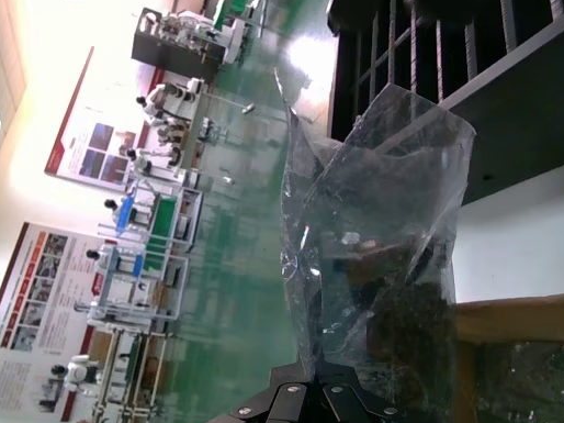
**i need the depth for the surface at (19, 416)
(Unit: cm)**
616.6 centimetres.

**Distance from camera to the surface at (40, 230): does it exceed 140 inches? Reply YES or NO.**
YES.

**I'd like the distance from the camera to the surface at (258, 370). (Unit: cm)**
309.7 centimetres.

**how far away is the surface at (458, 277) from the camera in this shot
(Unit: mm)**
492 millimetres.

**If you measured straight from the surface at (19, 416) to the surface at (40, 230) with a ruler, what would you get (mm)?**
2678 millimetres.

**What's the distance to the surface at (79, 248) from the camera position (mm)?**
6901 millimetres.

